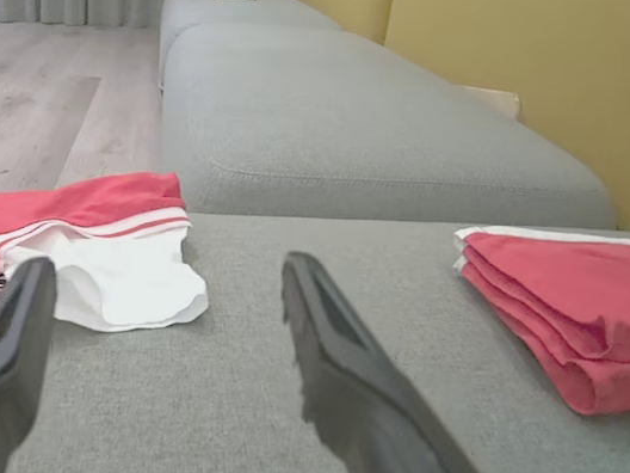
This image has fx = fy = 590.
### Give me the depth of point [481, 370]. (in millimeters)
350 mm.

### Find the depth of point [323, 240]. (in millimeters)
475 mm.

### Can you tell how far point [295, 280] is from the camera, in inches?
4.0 in.

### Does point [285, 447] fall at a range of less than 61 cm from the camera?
Yep.

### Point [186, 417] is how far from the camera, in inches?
10.9 in.

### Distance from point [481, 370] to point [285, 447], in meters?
0.128 m.

